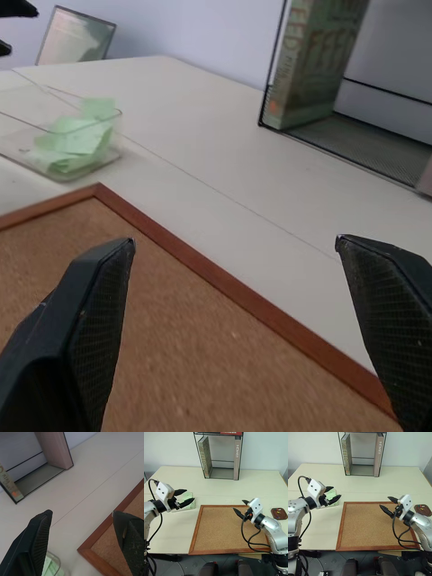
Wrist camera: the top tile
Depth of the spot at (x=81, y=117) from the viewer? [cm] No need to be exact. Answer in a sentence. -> The depth is 41 cm.
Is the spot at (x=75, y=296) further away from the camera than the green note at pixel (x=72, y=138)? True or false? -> False
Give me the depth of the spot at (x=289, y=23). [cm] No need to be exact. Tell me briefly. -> Maybe 49 cm.
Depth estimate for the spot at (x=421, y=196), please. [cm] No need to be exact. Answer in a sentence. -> The depth is 44 cm.
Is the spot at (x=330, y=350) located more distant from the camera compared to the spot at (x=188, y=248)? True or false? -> False
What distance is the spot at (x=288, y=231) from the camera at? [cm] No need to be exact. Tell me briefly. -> Close to 34 cm.
